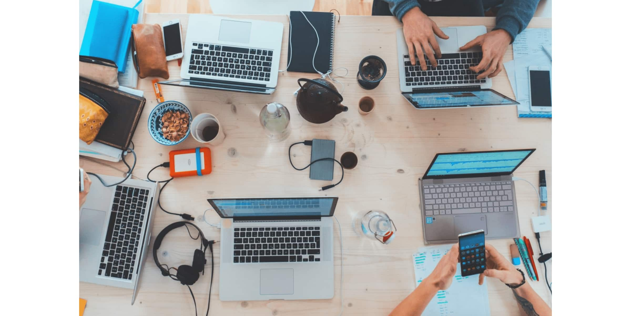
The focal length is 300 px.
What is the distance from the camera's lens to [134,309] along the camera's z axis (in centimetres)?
103

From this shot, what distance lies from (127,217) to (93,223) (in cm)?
11

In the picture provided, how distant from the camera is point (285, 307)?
3.41 feet

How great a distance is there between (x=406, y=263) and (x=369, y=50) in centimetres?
81

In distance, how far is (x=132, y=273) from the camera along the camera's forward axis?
1002mm

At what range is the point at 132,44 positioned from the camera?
1151mm

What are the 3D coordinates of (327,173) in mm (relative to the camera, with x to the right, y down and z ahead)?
(44, 57, 1112)

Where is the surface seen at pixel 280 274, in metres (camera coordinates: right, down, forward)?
(-0.12, 0.40, 1.04)

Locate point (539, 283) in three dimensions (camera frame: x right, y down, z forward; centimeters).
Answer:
(78, 44, 106)

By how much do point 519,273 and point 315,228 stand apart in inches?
27.3

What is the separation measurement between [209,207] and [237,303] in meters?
0.34

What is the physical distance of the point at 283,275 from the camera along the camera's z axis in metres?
1.04

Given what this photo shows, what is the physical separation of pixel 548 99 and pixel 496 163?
0.38 meters

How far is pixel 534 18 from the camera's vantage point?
4.01 feet

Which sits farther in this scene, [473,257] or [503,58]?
[503,58]

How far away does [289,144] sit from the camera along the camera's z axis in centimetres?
114

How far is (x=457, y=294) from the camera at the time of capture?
1.04 m

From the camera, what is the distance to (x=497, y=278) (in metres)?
1.03

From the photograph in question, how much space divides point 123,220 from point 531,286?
1.42m
